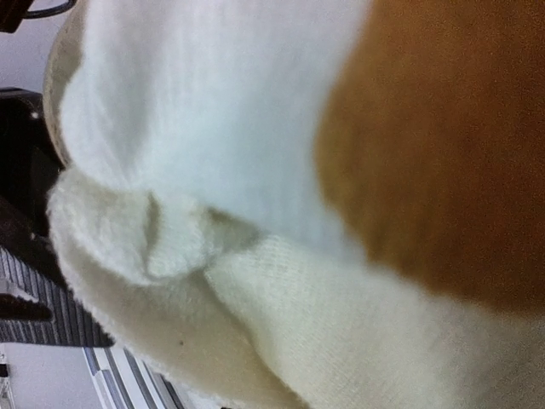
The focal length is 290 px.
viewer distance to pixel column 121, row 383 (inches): 8
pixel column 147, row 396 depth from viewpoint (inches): 7
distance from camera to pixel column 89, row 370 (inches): 9
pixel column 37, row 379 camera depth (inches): 11
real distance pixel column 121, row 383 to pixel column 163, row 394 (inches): 2
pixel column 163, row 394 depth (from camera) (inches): 7
